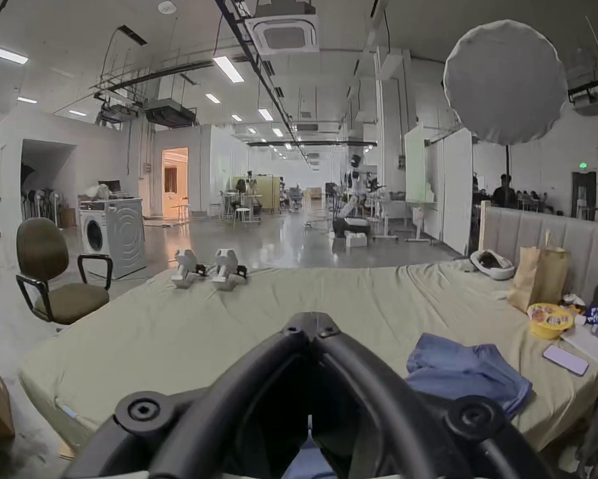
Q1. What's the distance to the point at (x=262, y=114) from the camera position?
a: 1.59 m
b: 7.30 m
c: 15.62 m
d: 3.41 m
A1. b

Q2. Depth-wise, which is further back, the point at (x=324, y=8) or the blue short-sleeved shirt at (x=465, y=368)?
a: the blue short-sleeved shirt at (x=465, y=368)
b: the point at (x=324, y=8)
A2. b

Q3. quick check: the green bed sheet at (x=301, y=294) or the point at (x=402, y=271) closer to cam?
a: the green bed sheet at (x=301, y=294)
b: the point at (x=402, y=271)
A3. a

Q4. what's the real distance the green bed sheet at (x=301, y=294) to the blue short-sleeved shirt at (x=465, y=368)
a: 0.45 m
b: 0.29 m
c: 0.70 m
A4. c

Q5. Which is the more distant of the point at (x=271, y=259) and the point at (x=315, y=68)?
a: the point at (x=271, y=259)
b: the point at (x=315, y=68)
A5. b

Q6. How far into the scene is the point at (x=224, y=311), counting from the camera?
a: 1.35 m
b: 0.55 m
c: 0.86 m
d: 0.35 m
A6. c

